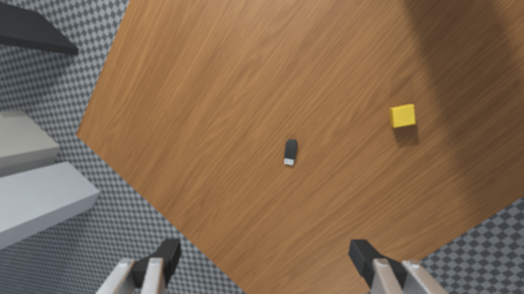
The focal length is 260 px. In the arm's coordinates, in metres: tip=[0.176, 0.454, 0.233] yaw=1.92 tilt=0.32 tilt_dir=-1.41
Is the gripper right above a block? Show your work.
Block: at (402, 116)
Spot straight below the gripper: (312, 149)
Offset right in the image ≈ 0.113 m
Offset up in the image ≈ 0.056 m
Image right, in the arm's axes = (cos(yaw), sin(yaw)) = (cos(1.92), sin(1.92)) = (-0.342, 0.940)
Image up, in the arm's axes = (-sin(yaw), cos(yaw)) = (-0.940, -0.342)
Move = offset right * image right + offset up * image up = 0.113 * (-0.342, 0.940) + 0.056 * (-0.940, -0.342) = (-0.091, 0.087) m
Target = tip + move = (0.176, 0.454) + (-0.091, 0.087) = (0.085, 0.541) m
Length of the move = sqrt((-0.091)^2 + 0.087^2) = 0.126 m
Lined up (within 0.02 m)? 0.126 >= 0.02, so no
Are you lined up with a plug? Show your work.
Plug: at (290, 151)
Spot straight below the gripper: (312, 149)
Offset right in the image ≈ -0.032 m
Offset up in the image ≈ -0.003 m
Image right, in the arm's axes = (cos(yaw), sin(yaw)) = (cos(1.92), sin(1.92)) = (-0.342, 0.940)
Image up, in the arm's axes = (-sin(yaw), cos(yaw)) = (-0.940, -0.342)
Move = offset right * image right + offset up * image up = -0.032 * (-0.342, 0.940) + (-0.003) * (-0.940, -0.342) = (0.014, -0.029) m
Target = tip + move = (0.176, 0.454) + (0.014, -0.029) = (0.190, 0.425) m
Length of the move = sqrt(0.014^2 + (-0.029)^2) = 0.032 m
Lined up (within 0.02 m)? 0.032 >= 0.02, so no
